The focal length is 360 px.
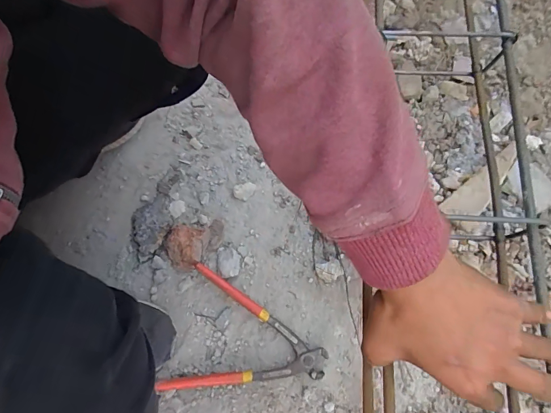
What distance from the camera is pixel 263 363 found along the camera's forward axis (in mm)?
475

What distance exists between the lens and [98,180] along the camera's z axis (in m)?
0.575

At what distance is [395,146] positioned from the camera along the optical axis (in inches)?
7.24

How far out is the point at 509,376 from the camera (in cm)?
22.9

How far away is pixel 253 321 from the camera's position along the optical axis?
1.623ft

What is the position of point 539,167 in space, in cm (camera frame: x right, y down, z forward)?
(43.6, -6.5, 58.9)

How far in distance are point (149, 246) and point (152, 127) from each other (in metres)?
0.214

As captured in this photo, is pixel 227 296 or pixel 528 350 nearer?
pixel 528 350

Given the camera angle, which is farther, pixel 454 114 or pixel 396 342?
pixel 454 114

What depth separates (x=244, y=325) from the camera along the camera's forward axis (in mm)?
493

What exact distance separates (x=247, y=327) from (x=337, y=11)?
0.421 meters

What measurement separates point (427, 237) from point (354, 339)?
1.083 feet

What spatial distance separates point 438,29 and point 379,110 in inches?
26.03

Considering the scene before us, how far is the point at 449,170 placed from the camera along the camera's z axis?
0.595m

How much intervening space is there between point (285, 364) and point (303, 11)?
429mm

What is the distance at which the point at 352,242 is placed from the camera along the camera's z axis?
0.214 metres

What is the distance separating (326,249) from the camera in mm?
543

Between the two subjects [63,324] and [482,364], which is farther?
[482,364]

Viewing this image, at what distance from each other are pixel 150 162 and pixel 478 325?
0.519 m

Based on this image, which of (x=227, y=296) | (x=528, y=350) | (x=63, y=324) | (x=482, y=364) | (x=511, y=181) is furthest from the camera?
(x=511, y=181)

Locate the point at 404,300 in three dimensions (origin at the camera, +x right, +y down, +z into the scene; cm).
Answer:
(8.3, 6.0, 22.9)

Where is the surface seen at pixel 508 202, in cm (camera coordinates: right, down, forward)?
(37.6, -0.6, 57.5)

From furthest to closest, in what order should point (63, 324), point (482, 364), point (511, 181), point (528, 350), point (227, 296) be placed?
point (511, 181) > point (227, 296) > point (528, 350) > point (482, 364) > point (63, 324)
